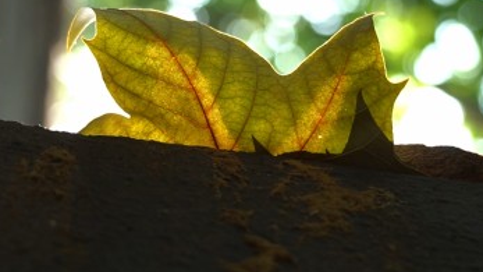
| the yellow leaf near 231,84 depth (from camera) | 0.52 meters |
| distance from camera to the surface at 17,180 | 0.46 meters |
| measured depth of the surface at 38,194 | 0.46 meters |
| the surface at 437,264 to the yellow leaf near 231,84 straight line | 0.10 meters |
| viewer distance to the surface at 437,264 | 0.46 meters |
